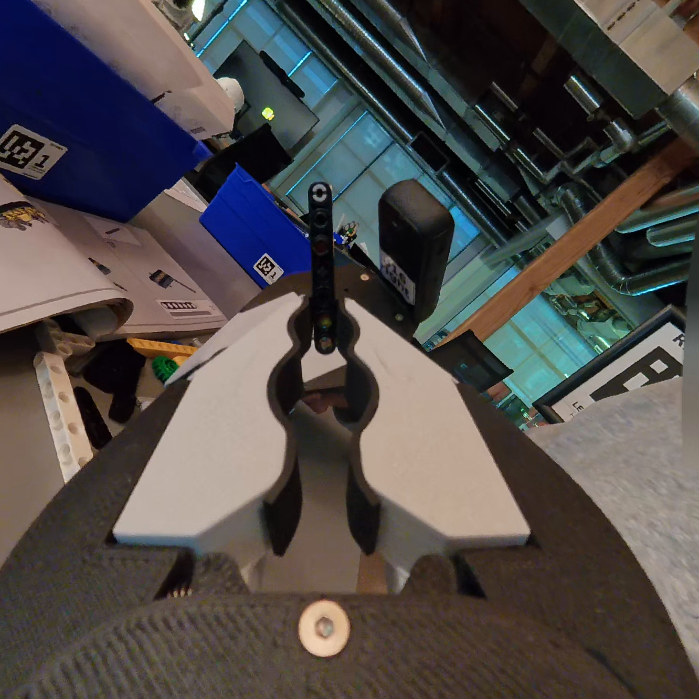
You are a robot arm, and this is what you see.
**How far back from the lens is the spot at (561, 25)? (Unit: inches)**
96 inches

**Tell me how far it is between the spot at (561, 25) and the spot at (524, 298). (Unit: inches)**
63 inches

**The spot at (218, 197) or the spot at (310, 492), which one's closer?**
the spot at (310, 492)

**From this vantage point, how far off is the spot at (631, 356)? (Unit: inches)**
33 inches

**Is the spot at (524, 298) more in the foreground than the spot at (378, 590)? Return a boolean.**
false

**I'm wondering how far the spot at (160, 480) is from the spot at (218, 197). (Unit: inches)**
25 inches

